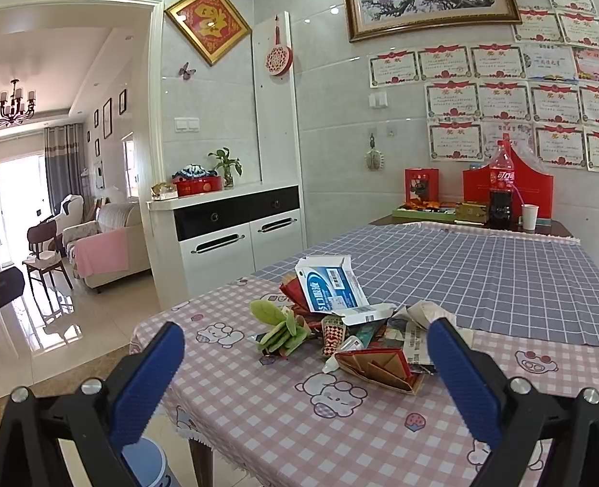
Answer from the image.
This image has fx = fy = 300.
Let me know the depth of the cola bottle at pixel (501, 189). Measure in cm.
90.5 centimeters.
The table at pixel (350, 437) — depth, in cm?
24.3 centimeters.
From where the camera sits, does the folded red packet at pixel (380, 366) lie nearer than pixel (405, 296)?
Yep.
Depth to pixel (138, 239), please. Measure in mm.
2713 millimeters.
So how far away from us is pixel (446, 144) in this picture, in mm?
1275 millimeters.
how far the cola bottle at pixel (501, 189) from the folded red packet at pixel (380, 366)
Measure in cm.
96.0 centimeters.
